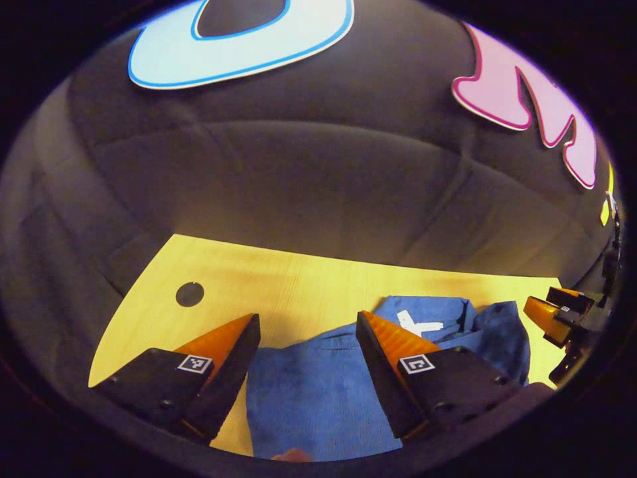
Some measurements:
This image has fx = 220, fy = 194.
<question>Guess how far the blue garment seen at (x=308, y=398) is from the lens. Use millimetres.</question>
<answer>Depth: 181 mm.</answer>
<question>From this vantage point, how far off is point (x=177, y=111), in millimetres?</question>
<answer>Roughly 165 mm from the viewpoint.</answer>
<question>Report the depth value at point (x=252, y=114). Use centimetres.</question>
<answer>It's about 17.6 cm away.</answer>
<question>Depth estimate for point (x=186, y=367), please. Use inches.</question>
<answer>I'd say 2.3 in.</answer>
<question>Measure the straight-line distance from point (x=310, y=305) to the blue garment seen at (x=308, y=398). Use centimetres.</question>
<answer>The distance is about 15.3 cm.</answer>
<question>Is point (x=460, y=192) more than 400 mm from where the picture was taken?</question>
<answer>No</answer>
